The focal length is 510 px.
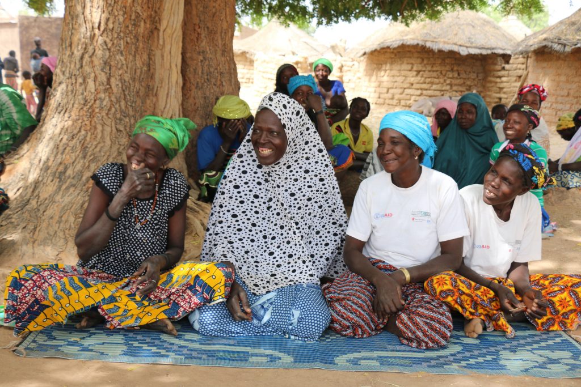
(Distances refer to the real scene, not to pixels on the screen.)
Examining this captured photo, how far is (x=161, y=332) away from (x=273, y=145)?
129 cm

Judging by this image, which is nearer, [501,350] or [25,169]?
[501,350]

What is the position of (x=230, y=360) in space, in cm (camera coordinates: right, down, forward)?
(-32, 87, 267)

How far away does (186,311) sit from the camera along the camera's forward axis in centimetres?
293

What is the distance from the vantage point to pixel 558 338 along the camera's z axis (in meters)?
3.07

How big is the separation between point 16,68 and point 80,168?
13581 millimetres

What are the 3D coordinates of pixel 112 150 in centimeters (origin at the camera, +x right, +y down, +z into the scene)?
(-148, -36, 425)

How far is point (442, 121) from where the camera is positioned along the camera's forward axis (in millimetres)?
6211

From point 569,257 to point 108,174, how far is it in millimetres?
4138

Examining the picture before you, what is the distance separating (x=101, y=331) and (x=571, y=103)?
12472 millimetres

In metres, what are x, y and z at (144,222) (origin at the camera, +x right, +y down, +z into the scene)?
(-0.87, 0.18, 3.05)

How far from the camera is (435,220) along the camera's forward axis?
312 centimetres

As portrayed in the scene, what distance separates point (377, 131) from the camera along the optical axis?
1219 centimetres

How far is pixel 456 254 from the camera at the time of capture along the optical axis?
3096 millimetres

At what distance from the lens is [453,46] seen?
1530cm

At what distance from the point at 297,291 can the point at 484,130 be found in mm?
3316

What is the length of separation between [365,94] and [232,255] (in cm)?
1496

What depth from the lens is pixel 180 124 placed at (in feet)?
10.3

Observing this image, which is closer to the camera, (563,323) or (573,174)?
(563,323)

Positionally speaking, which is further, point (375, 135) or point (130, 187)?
point (375, 135)

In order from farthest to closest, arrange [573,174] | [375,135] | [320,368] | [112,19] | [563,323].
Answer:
[375,135], [573,174], [112,19], [563,323], [320,368]

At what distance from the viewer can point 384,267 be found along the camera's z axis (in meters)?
3.16

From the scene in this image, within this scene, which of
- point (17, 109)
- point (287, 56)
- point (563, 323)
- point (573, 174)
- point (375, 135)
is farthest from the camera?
point (287, 56)
